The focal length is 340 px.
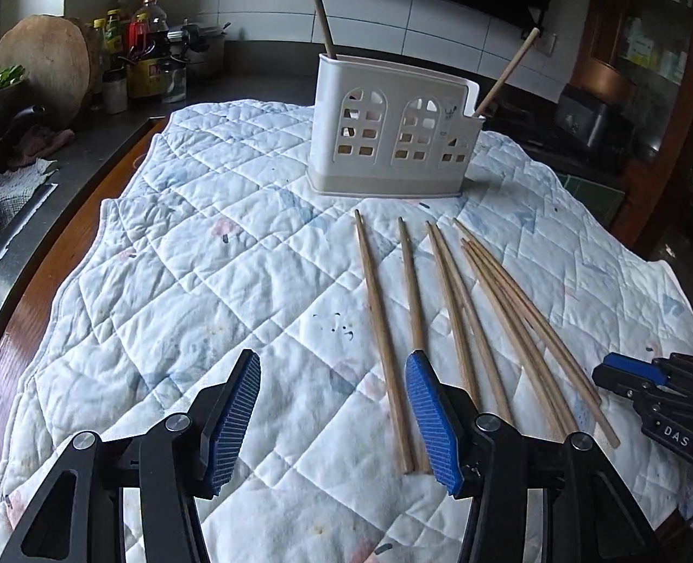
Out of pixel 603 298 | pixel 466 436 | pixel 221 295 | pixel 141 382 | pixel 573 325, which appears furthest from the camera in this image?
pixel 603 298

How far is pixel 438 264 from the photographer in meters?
0.282

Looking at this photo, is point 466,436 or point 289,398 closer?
point 466,436

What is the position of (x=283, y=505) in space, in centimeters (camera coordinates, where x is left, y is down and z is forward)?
(3.0, 11.0, 13.6)

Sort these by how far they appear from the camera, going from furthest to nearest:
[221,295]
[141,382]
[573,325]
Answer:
[573,325] > [221,295] > [141,382]

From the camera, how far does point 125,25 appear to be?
0.519 meters

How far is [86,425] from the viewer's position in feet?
0.444

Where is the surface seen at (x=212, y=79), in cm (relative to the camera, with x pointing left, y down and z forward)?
(39.6, -60.4, 81.2)

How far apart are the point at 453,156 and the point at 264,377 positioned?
1.016 ft

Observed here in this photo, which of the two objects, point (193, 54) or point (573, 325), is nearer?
point (573, 325)

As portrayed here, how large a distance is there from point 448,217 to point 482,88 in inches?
43.13

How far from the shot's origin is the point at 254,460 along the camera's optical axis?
15.1 centimetres

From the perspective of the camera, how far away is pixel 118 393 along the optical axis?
15.7cm

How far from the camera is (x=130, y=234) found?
25.6cm

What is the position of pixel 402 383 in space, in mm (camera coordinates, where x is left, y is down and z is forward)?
(-35, 63, 199)

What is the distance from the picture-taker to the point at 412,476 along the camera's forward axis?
6.13 inches

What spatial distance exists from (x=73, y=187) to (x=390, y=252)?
432mm

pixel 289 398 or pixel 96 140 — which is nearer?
pixel 289 398

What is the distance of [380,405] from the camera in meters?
0.186

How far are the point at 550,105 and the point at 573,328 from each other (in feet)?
4.663

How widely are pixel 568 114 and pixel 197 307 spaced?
1.311 metres

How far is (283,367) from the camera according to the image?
0.638 feet

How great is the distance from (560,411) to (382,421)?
0.437 feet
